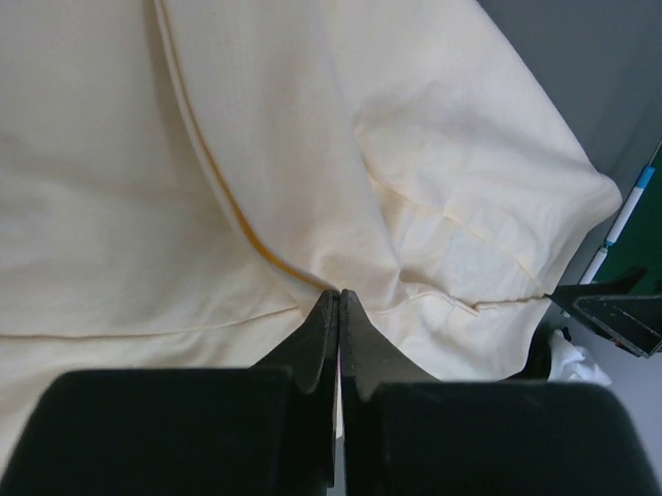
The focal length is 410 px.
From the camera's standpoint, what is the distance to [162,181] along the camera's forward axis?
12.4cm

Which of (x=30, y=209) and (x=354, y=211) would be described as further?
(x=354, y=211)

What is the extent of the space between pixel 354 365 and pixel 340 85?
0.103m

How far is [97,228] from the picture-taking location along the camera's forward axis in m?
0.117

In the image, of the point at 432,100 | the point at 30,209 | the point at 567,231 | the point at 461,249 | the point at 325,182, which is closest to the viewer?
the point at 30,209

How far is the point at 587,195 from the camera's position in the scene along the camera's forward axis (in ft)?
1.287

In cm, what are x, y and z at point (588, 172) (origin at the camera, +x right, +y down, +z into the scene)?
(22.4, -6.8, 35.7)

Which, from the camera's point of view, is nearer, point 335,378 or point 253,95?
point 335,378

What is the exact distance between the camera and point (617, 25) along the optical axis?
11.75 inches

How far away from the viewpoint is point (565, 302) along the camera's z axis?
0.501m

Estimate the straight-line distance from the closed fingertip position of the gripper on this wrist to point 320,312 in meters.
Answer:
0.032

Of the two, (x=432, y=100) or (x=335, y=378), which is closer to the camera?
(x=335, y=378)

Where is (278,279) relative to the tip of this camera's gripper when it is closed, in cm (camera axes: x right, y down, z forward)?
(-2.5, -0.6, 1.9)

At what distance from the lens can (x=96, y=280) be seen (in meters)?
0.122

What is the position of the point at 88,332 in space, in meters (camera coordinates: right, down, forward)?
(-0.078, 0.026, 0.126)

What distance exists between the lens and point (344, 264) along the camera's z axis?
0.581ft

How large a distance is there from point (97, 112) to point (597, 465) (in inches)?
4.82

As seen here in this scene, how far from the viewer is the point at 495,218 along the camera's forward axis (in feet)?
0.976

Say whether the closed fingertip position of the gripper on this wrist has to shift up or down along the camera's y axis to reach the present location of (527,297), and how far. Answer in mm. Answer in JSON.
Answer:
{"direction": "down", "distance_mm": 37}

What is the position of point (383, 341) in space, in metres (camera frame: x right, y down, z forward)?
(0.011, 0.022, 0.096)

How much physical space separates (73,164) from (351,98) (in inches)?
3.80

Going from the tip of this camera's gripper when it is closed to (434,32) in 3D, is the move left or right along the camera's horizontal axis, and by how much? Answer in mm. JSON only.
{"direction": "right", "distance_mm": 41}

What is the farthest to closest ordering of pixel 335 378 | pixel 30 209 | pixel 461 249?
1. pixel 461 249
2. pixel 30 209
3. pixel 335 378

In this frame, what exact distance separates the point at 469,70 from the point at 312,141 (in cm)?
10.3

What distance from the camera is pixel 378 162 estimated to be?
175mm

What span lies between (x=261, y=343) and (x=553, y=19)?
25.1 centimetres
